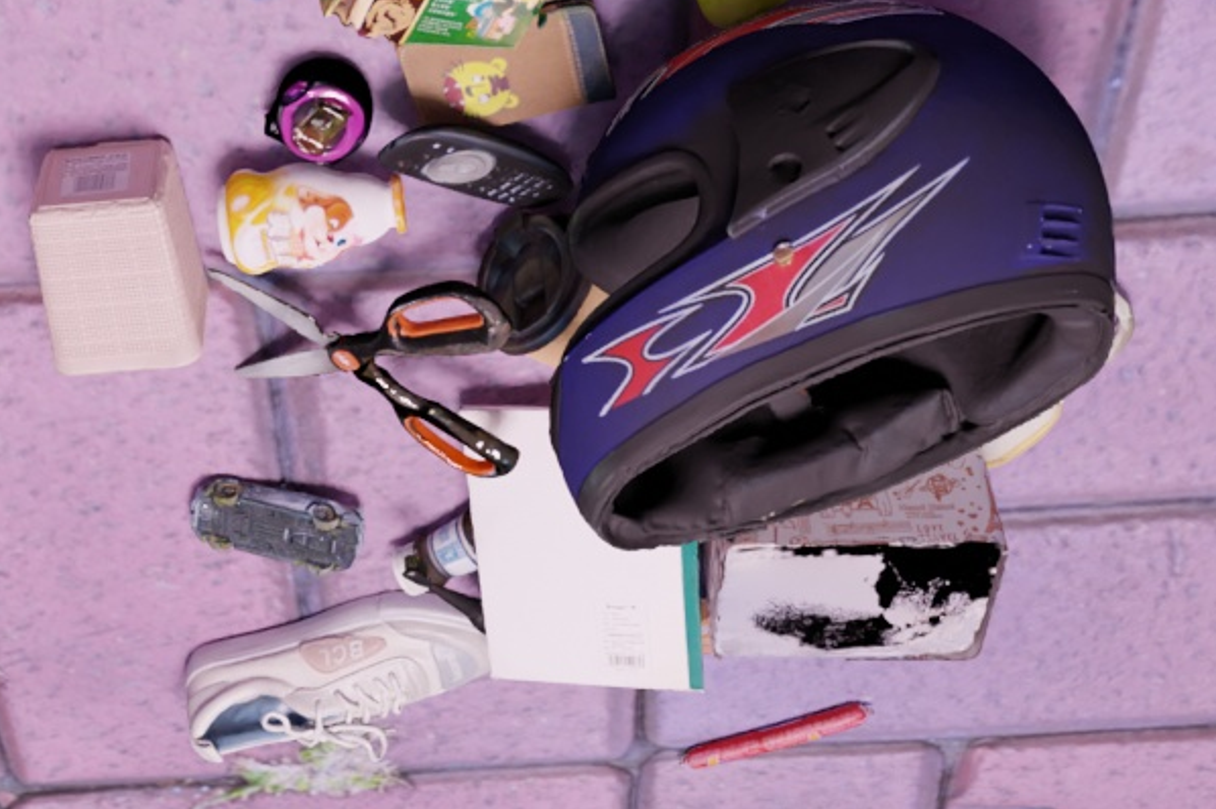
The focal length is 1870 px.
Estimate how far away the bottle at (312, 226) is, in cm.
109.7
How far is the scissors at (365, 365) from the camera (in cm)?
114.0
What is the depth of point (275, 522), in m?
1.26
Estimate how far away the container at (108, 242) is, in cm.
110.2
